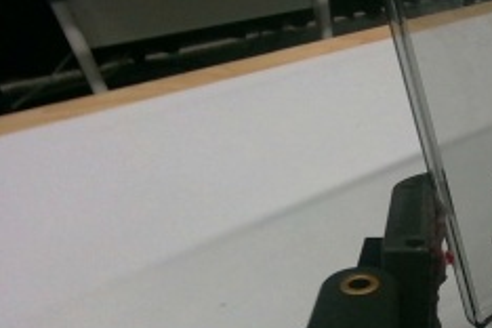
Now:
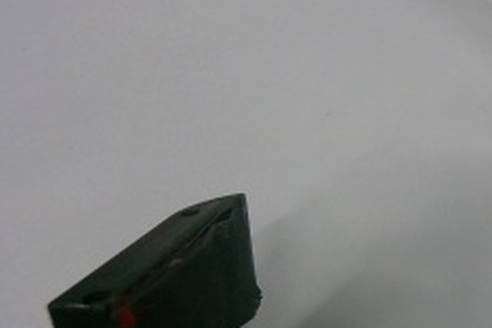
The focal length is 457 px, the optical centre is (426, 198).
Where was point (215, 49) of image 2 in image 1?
out of view
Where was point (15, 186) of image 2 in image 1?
out of view
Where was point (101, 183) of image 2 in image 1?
out of view
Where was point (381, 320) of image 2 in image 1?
out of view
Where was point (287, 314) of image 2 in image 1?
out of view
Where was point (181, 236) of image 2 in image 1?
on the gripper
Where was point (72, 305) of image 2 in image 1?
on the gripper
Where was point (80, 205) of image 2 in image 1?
out of view
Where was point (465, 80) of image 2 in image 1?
out of view
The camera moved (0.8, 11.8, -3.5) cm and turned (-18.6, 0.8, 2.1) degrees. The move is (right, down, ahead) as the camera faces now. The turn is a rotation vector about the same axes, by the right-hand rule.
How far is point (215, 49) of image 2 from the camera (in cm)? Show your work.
In image 1: out of view, so can't triangulate
Estimated depth ~ 15.5 cm
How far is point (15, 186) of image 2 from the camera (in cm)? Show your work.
In image 1: out of view, so can't triangulate
Estimated depth ~ 12.6 cm
